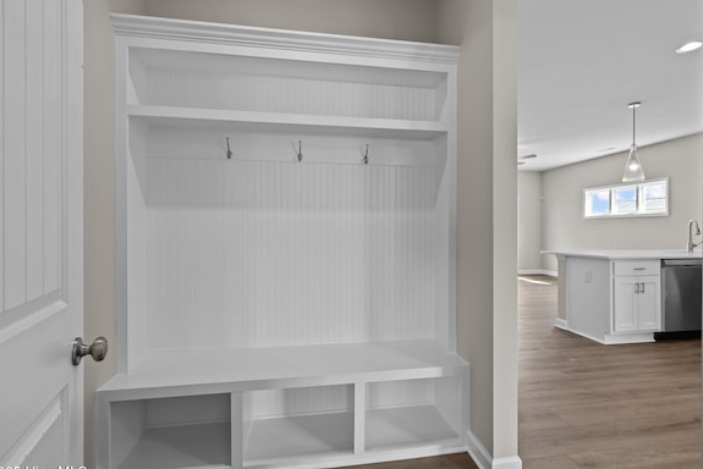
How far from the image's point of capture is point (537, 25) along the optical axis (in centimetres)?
278

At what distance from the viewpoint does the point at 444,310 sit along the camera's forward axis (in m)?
2.41

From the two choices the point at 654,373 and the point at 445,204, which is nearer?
the point at 445,204

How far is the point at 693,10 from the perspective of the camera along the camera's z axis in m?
2.55

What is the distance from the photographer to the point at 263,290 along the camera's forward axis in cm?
242

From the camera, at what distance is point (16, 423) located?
0.67 m

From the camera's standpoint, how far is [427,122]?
88.3 inches

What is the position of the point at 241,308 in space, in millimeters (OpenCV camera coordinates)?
(-646, 437, 2399)

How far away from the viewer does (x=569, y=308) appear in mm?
4617

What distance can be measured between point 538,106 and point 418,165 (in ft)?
9.90

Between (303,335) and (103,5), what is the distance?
6.33 ft

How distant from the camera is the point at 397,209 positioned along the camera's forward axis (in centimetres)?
252

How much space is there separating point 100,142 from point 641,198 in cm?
857

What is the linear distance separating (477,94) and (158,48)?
5.24ft

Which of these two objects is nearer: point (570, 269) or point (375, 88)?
point (375, 88)

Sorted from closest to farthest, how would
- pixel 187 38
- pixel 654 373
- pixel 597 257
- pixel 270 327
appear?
pixel 187 38 < pixel 270 327 < pixel 654 373 < pixel 597 257

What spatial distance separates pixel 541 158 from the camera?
822 cm

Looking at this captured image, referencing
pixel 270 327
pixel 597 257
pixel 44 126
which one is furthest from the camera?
pixel 597 257

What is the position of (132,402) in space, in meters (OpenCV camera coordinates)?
(-1.11, 0.86, 2.10)

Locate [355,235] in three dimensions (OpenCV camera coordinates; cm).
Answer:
(3, 0, 251)

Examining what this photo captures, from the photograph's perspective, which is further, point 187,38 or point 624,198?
point 624,198

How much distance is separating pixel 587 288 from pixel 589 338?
539mm

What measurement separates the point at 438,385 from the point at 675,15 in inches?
114
